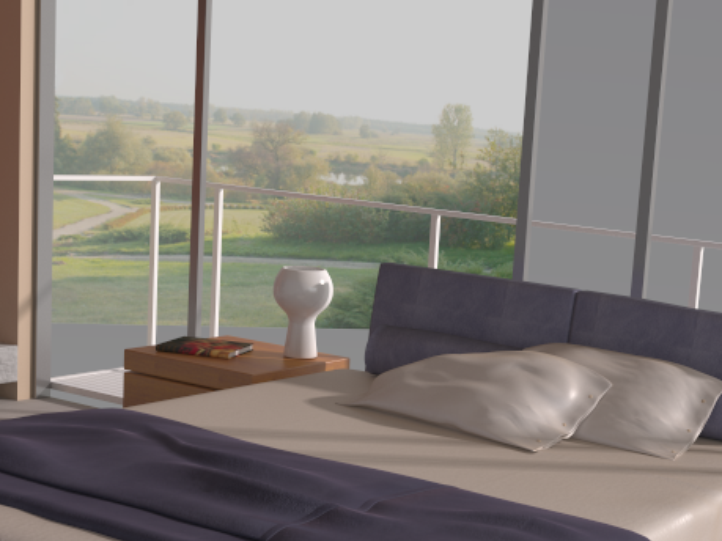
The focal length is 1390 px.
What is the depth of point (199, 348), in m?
5.30
